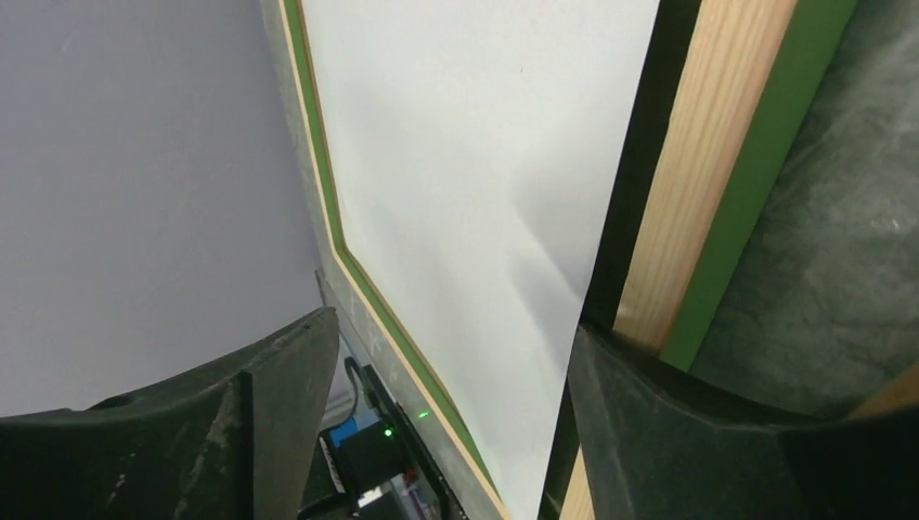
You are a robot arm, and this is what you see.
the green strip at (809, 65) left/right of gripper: right
